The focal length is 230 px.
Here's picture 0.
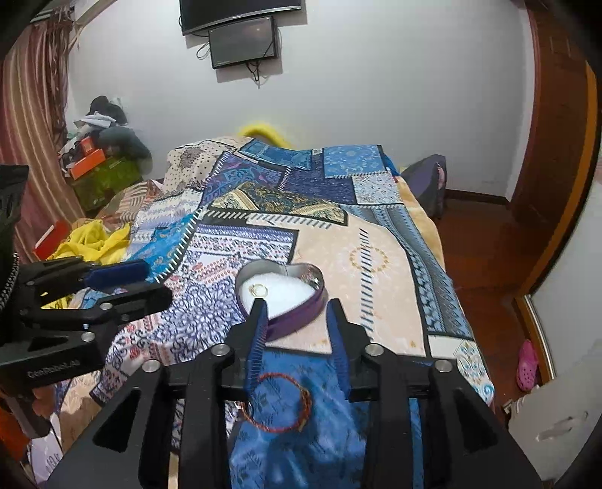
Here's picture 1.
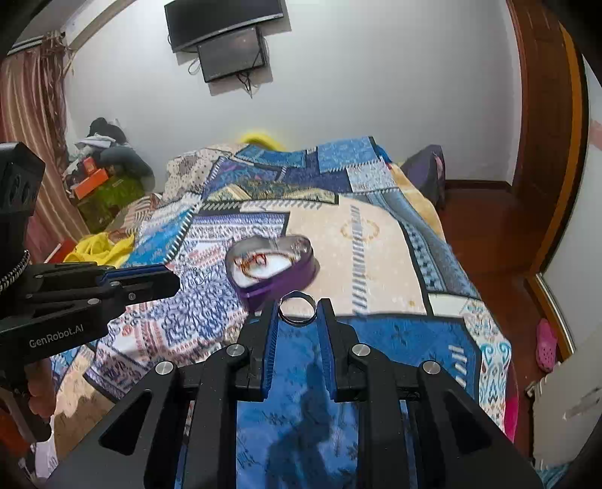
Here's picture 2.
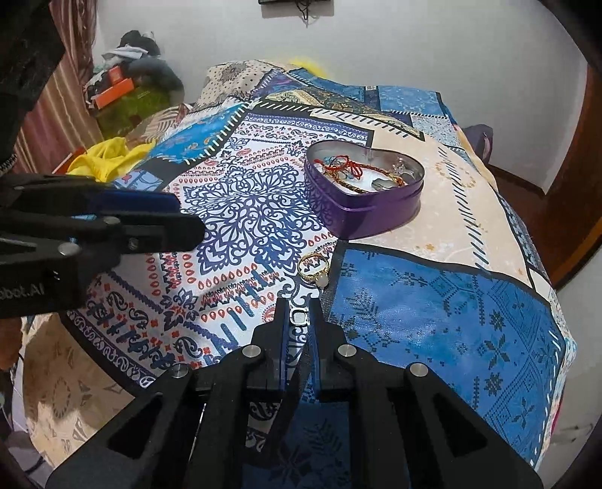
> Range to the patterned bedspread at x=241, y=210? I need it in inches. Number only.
6.8
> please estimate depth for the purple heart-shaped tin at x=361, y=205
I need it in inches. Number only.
5.4
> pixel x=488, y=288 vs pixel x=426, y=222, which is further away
pixel x=426, y=222
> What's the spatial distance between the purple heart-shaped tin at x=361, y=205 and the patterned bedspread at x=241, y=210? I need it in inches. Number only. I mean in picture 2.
3.5
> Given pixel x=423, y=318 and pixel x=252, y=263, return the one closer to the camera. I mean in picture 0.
pixel x=423, y=318
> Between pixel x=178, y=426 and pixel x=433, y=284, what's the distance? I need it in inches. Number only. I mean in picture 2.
5.5
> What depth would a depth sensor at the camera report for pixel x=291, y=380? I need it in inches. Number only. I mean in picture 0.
7.3
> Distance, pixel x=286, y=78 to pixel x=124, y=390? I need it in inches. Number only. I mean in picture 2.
26.5
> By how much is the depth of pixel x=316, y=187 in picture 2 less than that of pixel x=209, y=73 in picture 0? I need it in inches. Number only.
36.4
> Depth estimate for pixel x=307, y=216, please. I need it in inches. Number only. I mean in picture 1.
13.9
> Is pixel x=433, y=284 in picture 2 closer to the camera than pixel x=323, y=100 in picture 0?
yes
